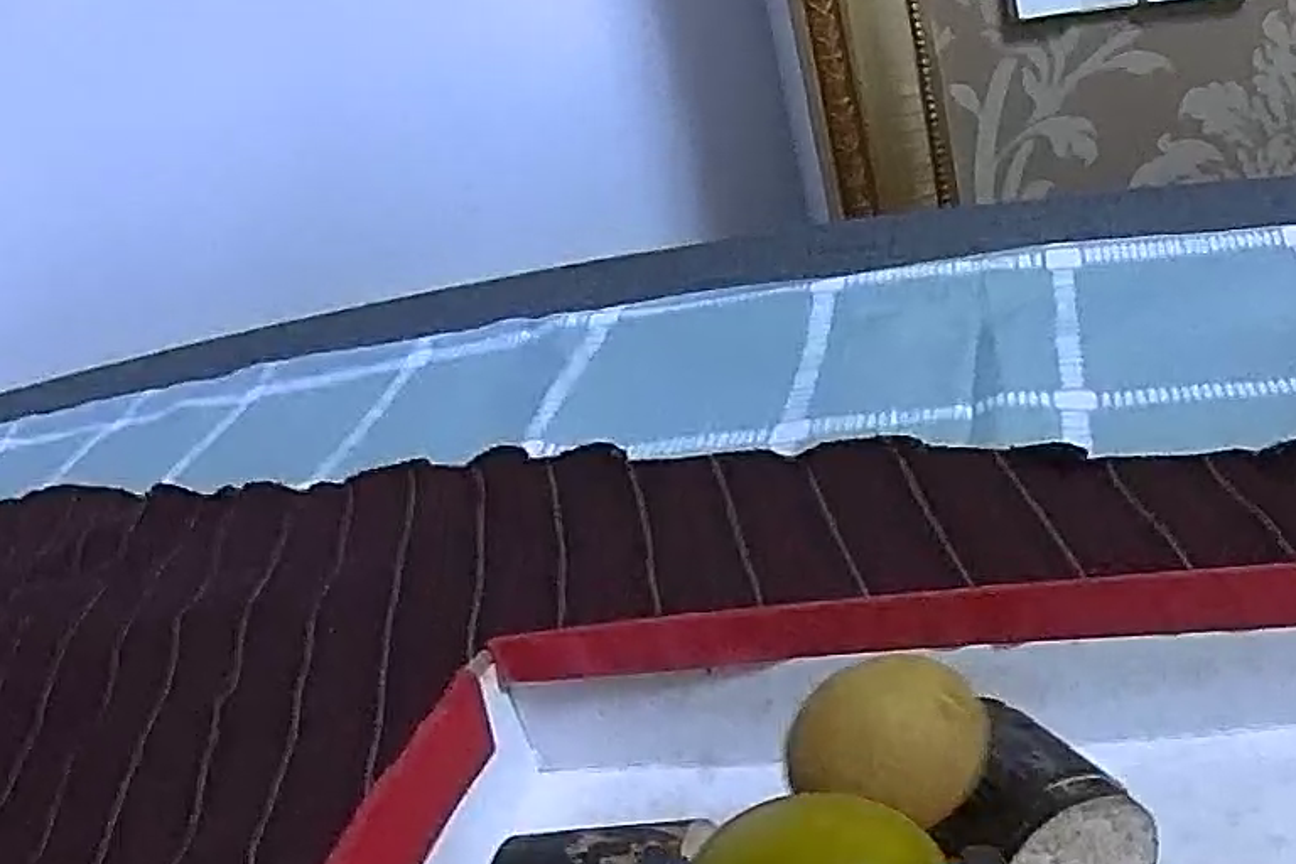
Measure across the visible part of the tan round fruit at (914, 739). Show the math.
Actual size ~ 2.9 cm
Opposite edges: (800, 705), (988, 761)
Apparent size = sqrt((988 - 800)**2 + (761 - 705)**2) = 196 px
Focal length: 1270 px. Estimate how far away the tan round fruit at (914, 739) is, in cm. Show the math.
Distance = focal length * actual size / apparent size = 1270 * 2.9 / 196 = 18.8 cm
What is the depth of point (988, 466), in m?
0.342
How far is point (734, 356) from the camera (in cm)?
45.0
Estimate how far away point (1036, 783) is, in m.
0.190
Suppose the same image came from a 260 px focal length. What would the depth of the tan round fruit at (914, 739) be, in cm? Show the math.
Distance = focal length * actual size / apparent size = 260 * 2.9 / 196 = 3.8 cm
